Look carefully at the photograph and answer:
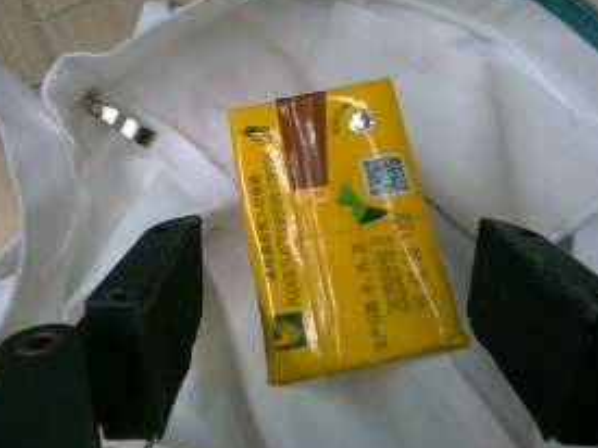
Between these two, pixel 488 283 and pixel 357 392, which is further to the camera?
pixel 357 392

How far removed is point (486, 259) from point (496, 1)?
13.6 cm

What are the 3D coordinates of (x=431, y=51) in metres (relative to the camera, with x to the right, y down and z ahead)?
(0.055, -0.072, 0.195)

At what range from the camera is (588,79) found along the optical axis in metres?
0.171

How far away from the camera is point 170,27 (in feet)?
0.601

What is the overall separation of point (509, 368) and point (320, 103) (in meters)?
0.071

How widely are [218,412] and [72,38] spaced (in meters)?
0.214

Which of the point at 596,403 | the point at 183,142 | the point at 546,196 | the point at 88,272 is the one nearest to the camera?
the point at 596,403

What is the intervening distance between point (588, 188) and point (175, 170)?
0.508ft

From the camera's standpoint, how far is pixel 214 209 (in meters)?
0.179

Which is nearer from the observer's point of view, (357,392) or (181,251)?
(181,251)

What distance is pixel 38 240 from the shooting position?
0.158 meters

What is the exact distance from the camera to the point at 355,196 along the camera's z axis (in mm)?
107

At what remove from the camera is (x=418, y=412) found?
18.9 centimetres

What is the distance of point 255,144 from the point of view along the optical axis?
0.376 feet

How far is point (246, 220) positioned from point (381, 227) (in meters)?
0.031

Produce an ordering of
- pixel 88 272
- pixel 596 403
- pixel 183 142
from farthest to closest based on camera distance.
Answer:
pixel 183 142 → pixel 88 272 → pixel 596 403

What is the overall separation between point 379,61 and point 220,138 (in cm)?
7.5

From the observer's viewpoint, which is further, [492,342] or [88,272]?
[88,272]

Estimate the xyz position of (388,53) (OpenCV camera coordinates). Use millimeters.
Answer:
(37, -71, 195)

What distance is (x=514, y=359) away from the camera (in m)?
0.085

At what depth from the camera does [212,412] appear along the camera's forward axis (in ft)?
0.568

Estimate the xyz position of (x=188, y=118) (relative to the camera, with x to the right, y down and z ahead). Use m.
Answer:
(-0.051, -0.049, 0.216)
